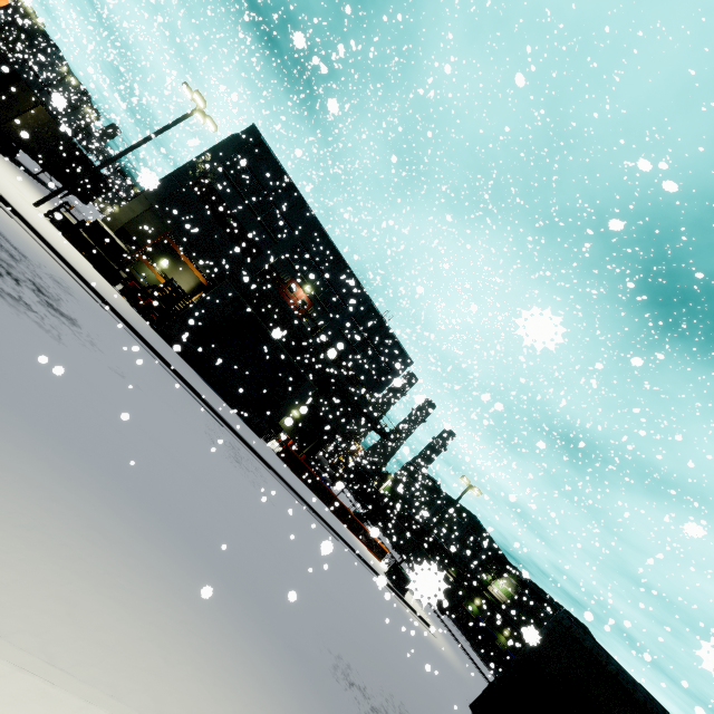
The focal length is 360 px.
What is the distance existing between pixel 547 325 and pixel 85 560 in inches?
228

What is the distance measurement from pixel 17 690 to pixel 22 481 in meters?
2.74

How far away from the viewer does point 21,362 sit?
6570 mm

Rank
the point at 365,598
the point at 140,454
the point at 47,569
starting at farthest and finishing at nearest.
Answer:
the point at 365,598
the point at 140,454
the point at 47,569

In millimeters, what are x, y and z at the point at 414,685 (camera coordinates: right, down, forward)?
(1983, 11339, 12320)

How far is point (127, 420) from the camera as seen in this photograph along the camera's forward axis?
340 inches

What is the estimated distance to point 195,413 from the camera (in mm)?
14969

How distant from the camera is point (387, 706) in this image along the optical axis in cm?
898

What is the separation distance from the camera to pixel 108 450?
6844 mm

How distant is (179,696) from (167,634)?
2.50ft

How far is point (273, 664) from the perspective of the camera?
6.17 metres

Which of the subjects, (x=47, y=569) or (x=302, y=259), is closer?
(x=47, y=569)

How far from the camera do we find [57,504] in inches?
185

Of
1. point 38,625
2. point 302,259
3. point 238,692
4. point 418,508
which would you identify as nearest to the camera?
point 38,625

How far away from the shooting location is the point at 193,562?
6418 millimetres

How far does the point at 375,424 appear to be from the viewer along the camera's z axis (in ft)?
113

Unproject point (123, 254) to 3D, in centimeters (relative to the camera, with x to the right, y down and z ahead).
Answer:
(-1230, -537, 1878)

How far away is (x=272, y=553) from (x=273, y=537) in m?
1.29

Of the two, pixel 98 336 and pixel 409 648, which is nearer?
pixel 98 336

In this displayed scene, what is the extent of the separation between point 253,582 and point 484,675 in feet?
120

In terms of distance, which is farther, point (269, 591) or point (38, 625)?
point (269, 591)

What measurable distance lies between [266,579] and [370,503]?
7492 cm

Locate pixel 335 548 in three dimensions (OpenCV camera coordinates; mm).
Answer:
(-1140, 10024, 18703)
